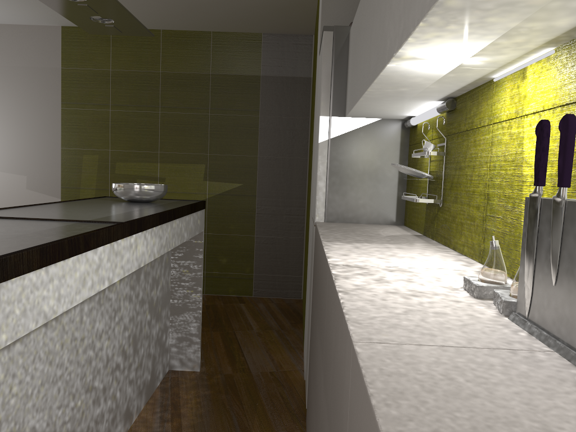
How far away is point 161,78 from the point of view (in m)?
5.17

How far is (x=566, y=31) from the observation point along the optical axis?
98 centimetres

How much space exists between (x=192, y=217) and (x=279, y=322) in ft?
6.27

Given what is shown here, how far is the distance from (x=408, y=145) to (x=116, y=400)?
6.21 feet

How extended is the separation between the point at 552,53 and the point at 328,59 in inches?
61.0

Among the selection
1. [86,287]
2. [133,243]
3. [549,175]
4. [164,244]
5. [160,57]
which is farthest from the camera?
[160,57]

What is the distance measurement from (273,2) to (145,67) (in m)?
1.69

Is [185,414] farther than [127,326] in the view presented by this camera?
Yes

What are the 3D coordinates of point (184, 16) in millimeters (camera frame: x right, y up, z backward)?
(-971, 1865, -4665)

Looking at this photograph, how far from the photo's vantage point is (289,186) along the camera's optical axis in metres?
5.23

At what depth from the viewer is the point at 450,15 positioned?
91 centimetres

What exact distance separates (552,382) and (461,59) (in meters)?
0.86

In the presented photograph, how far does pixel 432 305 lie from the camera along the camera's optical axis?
980 millimetres

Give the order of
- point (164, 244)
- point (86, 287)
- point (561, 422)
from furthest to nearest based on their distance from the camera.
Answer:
1. point (164, 244)
2. point (86, 287)
3. point (561, 422)

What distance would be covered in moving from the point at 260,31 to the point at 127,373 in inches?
147

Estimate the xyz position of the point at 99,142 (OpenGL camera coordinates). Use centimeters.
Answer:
(-199, 77, -525)

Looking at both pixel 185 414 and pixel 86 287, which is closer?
pixel 86 287

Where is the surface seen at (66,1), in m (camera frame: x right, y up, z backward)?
(-0.90, 0.87, -2.01)

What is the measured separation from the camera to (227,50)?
5135mm

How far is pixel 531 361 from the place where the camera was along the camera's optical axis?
690mm

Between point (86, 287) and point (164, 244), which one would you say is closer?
point (86, 287)

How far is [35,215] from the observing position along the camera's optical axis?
1.91 meters

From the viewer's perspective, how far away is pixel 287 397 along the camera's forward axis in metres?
2.97
